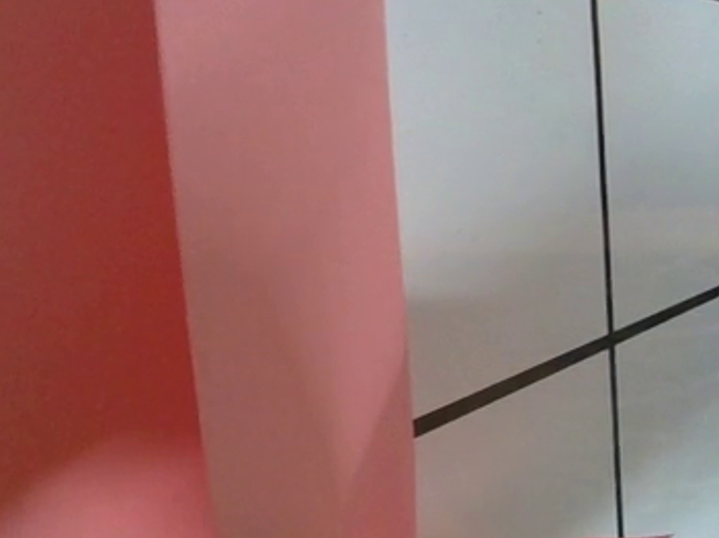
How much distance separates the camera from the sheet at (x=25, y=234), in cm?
10.5 centimetres

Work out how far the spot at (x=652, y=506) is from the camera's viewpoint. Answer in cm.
24.7 centimetres

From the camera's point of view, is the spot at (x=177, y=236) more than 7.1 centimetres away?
yes

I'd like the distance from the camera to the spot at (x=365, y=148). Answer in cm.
15.1 centimetres

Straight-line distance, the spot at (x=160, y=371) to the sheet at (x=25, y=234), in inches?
1.1 inches

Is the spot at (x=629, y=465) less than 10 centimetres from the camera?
no

